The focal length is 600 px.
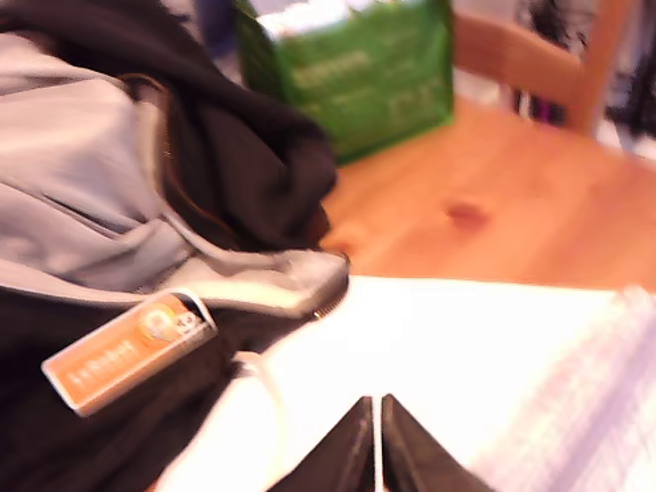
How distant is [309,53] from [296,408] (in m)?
0.264

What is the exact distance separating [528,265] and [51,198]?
32.1cm

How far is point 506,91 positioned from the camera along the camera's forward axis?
2.234 ft

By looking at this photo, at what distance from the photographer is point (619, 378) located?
35.6 cm

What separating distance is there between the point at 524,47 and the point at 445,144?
173 mm

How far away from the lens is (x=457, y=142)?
1.842 ft

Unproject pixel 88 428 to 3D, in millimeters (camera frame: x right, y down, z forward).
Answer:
(-137, 105, 346)

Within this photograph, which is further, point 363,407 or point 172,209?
point 172,209

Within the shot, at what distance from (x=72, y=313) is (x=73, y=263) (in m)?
0.030

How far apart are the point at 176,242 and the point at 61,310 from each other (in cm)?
8.8

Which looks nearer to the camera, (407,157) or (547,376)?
(547,376)

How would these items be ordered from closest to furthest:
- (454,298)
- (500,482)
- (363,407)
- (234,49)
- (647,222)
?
(363,407), (500,482), (454,298), (647,222), (234,49)

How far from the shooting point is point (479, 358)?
37.7 centimetres

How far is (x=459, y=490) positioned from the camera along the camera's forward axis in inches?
3.39

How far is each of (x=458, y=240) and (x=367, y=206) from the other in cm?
8.4

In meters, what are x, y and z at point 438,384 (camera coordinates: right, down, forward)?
(0.068, 0.086, 0.364)

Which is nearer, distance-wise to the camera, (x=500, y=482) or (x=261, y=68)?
(x=500, y=482)

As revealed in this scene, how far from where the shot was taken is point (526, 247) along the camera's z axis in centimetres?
44.9

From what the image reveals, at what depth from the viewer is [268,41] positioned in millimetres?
451

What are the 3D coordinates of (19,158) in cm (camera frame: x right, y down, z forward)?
(-17.7, -4.9, 36.0)

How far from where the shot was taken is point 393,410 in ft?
0.391

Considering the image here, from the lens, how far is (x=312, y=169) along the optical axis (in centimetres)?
43.6

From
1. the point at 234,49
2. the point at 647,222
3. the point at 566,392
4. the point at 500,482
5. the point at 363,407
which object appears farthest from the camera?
the point at 234,49
